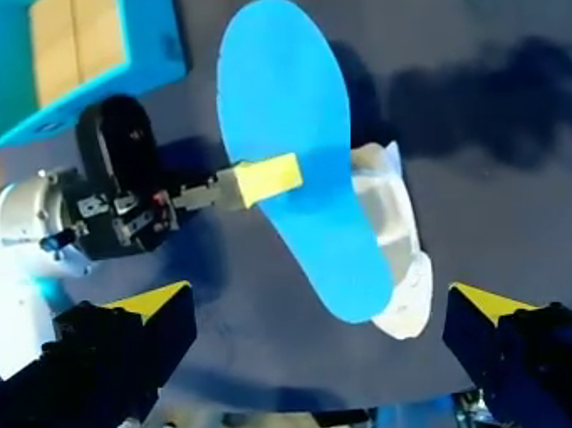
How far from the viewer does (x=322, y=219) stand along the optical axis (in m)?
0.240

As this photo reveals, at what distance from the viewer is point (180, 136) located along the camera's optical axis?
51.3cm

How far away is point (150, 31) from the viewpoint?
387 millimetres

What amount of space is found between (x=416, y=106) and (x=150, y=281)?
0.534 metres

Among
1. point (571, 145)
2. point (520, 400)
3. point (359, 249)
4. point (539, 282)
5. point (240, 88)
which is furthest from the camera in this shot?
point (539, 282)

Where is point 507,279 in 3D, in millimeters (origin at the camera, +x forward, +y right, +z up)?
(462, 334, -113)

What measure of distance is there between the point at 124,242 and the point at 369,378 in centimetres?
52.2

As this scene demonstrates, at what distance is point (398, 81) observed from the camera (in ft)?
1.374

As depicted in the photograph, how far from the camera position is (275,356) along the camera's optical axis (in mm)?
597

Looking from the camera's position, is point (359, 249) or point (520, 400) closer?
point (520, 400)

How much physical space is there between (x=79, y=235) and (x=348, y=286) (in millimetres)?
205

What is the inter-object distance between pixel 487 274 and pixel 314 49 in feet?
1.412

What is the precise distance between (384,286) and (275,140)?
5.48 inches

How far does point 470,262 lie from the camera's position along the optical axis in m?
0.468

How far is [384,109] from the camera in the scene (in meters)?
0.434

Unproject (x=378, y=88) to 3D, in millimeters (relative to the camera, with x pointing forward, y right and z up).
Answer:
(428, 119, 162)

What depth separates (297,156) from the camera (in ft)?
0.745

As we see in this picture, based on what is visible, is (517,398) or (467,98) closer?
(517,398)

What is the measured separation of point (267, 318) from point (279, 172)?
1.331 feet

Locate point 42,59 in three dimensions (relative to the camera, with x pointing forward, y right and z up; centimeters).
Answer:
(53.5, -49.9, 28.0)

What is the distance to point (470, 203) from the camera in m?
0.443

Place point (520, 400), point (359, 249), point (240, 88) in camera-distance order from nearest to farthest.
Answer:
point (520, 400) → point (240, 88) → point (359, 249)
